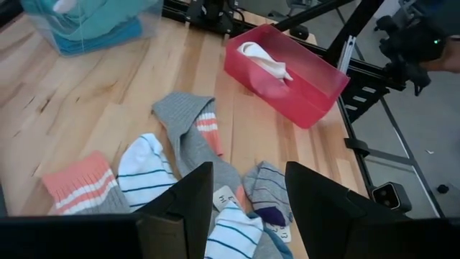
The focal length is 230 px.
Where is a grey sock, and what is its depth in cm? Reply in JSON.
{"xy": [264, 184], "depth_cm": 35.9}
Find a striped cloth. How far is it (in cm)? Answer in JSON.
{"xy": [233, 238], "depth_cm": 28.2}
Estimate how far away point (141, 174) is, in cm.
30.9
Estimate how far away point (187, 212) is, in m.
0.063
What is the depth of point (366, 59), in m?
2.575
